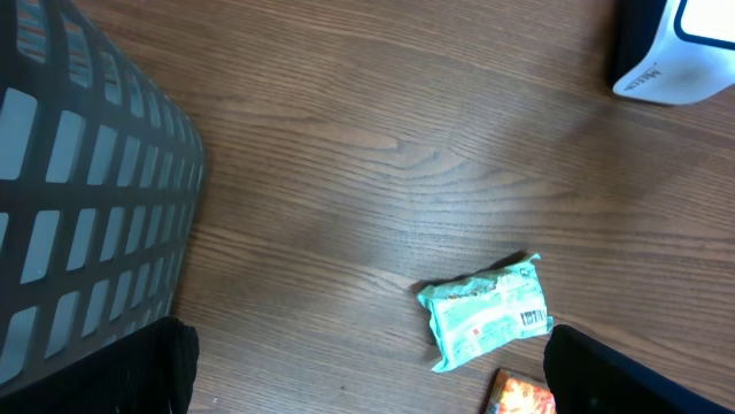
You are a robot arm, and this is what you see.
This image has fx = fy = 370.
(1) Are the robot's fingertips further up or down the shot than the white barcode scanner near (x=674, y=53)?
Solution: Down
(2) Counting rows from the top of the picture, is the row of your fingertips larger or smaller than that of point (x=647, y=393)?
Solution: Smaller
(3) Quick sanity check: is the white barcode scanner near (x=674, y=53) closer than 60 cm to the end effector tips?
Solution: Yes
